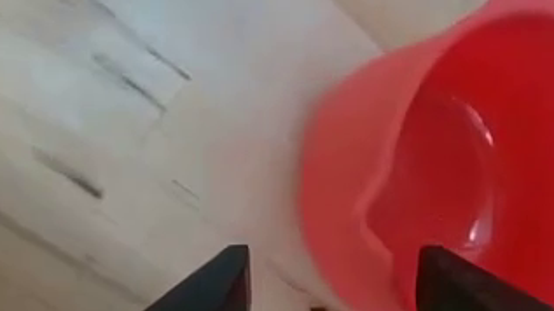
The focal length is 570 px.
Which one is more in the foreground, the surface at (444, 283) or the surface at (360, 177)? surface at (444, 283)
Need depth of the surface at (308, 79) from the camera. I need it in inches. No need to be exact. 6
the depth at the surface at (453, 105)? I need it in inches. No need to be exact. 7
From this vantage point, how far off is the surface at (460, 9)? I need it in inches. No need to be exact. 7
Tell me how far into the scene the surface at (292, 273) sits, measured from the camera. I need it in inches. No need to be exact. 6
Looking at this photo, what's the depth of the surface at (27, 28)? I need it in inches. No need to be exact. 5
